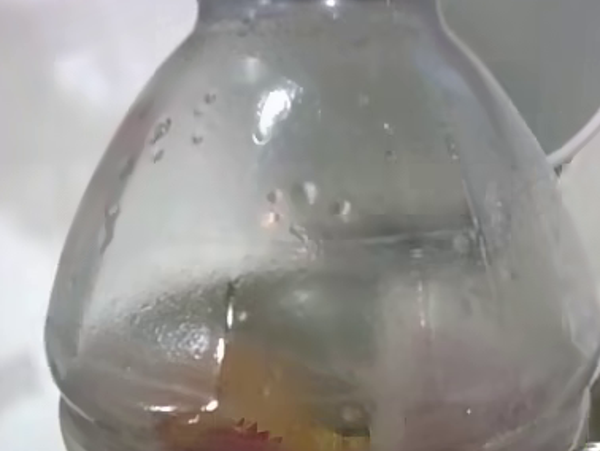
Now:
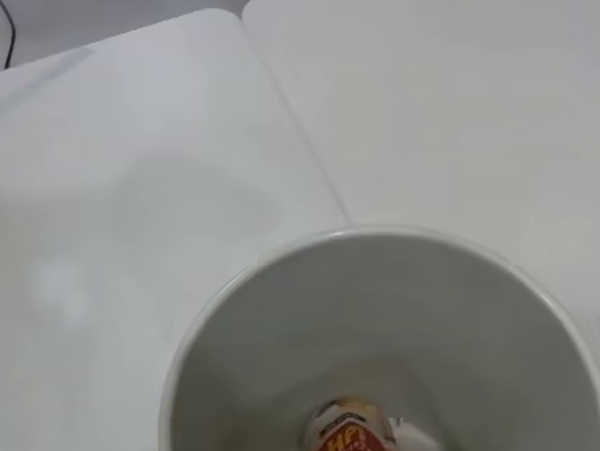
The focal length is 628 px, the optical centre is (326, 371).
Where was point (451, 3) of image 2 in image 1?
out of view
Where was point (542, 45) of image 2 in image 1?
out of view
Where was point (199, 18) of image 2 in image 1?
out of view
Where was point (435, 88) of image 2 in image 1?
out of view
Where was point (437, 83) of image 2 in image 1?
out of view
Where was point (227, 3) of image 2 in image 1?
out of view
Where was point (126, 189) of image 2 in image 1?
out of view
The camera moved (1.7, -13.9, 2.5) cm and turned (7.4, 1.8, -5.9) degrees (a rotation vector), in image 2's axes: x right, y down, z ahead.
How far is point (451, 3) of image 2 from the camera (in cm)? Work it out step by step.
Match in image 1: out of view, so can't triangulate
Depth ≈ 73.3 cm
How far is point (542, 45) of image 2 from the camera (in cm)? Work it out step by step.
Match in image 1: out of view, so can't triangulate
Depth ≈ 70.2 cm
